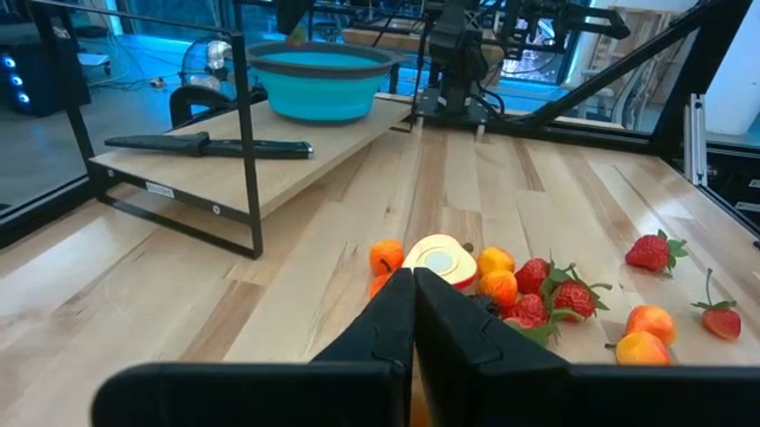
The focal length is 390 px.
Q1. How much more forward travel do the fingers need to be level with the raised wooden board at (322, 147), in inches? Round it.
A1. 14

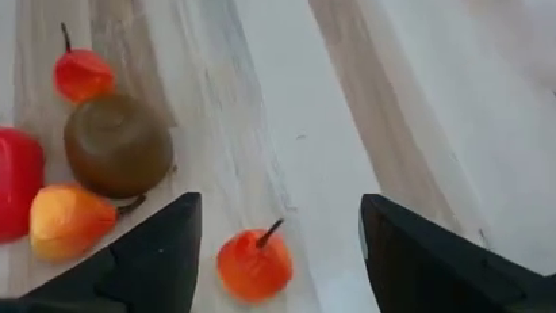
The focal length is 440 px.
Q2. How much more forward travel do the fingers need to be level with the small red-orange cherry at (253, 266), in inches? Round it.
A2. 2

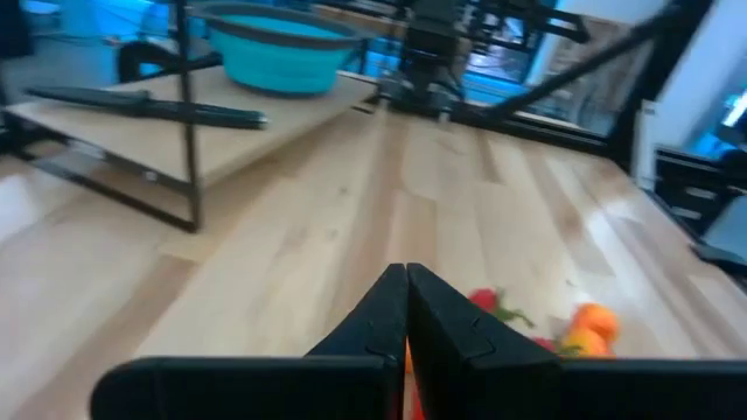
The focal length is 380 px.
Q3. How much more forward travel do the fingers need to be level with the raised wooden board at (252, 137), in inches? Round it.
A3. 11

